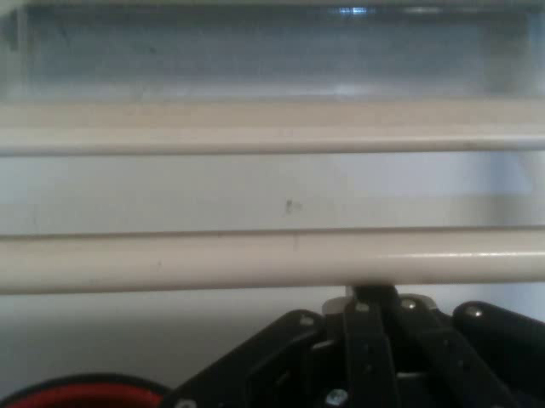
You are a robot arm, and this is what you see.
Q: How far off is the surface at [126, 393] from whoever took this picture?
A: 0.227 m
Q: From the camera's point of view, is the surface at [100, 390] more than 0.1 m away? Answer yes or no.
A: Yes
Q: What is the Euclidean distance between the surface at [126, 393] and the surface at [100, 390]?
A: 0.011 m
